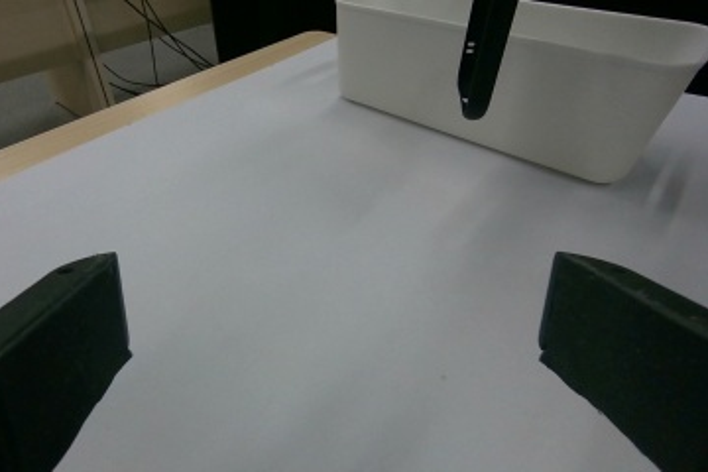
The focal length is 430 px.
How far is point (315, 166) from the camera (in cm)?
35.6
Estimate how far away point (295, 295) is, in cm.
25.2
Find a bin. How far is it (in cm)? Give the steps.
Position in the image: (573, 109)
Edge pixels: (338, 68), (674, 102)
Span in the image = √((674 − 338)² + (102 − 68)²) = 338 px
Physical span ≈ 26.3 cm
Distance from the camera = focal length × physical span ÷ span in the image = 430 × 26.3 ÷ 338 = 33.5 cm
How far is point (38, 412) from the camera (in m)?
0.063
